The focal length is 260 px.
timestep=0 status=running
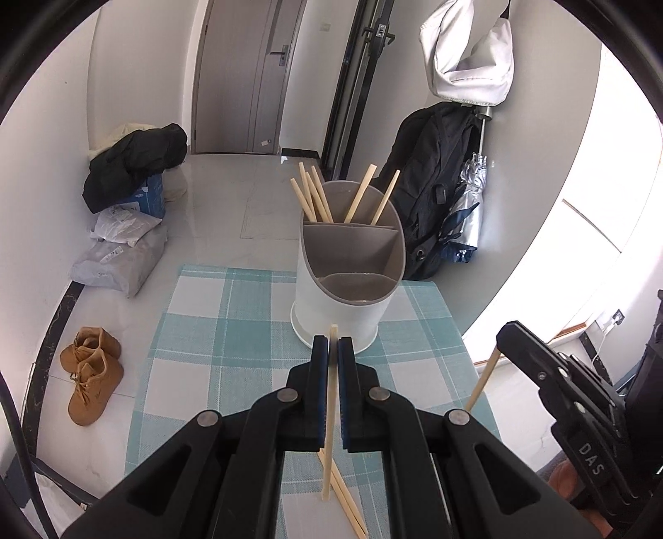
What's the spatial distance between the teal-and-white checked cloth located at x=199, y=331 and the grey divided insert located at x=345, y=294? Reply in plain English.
The real-world distance between the teal-and-white checked cloth located at x=199, y=331 and the grey divided insert located at x=345, y=294 is approximately 191 mm.

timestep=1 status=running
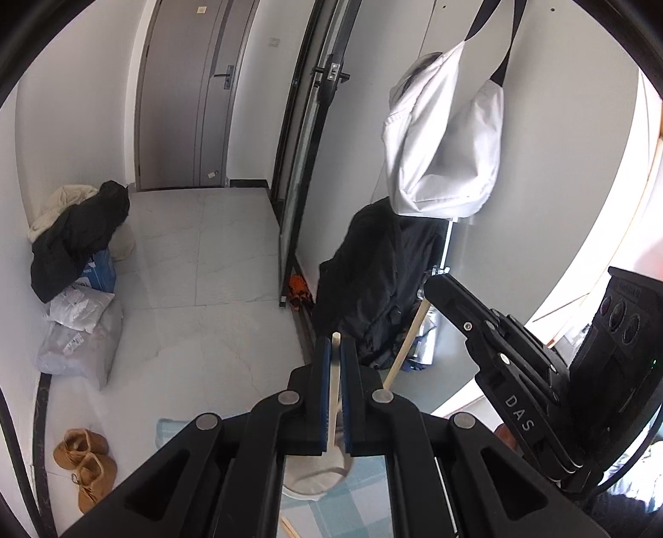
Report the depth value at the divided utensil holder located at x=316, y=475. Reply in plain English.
The z-distance from the camera to the divided utensil holder located at x=316, y=475 is 256 mm.

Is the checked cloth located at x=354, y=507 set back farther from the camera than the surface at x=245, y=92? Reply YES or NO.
NO

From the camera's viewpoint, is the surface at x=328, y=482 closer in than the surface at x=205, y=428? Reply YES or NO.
NO

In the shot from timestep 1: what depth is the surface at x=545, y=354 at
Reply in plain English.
The surface at x=545, y=354 lies at roughly 128 mm from the camera.

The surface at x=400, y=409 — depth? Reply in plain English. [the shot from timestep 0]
From the lens, the surface at x=400, y=409 is about 70 mm away.

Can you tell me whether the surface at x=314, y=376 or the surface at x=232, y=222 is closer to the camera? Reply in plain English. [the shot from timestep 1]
In the depth comparison of the surface at x=314, y=376 and the surface at x=232, y=222, the closer one is the surface at x=314, y=376.

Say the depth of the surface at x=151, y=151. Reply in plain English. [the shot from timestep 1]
The distance from the camera to the surface at x=151, y=151 is 1676 mm.

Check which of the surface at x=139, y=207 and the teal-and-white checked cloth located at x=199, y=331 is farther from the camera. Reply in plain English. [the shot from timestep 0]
Between the surface at x=139, y=207 and the teal-and-white checked cloth located at x=199, y=331, the one lying at greater depth is the surface at x=139, y=207.

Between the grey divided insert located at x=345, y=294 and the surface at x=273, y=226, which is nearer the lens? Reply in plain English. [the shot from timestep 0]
Out of the surface at x=273, y=226 and the grey divided insert located at x=345, y=294, closest to the camera is the grey divided insert located at x=345, y=294.

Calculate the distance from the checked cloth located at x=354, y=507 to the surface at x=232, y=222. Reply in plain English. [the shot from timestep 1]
The checked cloth located at x=354, y=507 and the surface at x=232, y=222 sit about 1745 mm from each other.

